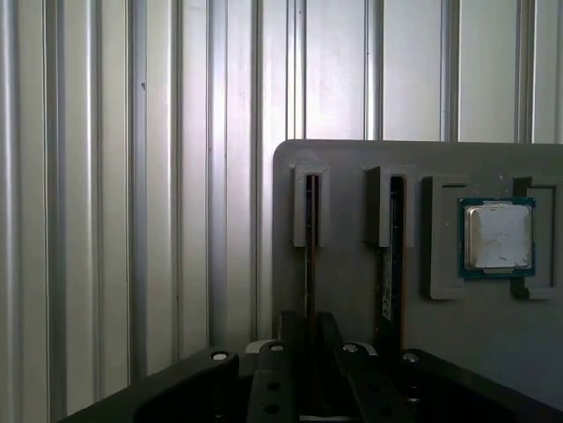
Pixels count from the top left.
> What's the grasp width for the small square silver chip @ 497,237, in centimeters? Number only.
3.2
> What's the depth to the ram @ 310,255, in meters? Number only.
0.151
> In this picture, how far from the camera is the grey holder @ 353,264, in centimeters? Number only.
16.7
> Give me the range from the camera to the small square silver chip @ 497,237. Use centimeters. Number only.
15.8
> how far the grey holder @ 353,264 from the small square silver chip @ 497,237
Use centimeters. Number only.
6.7
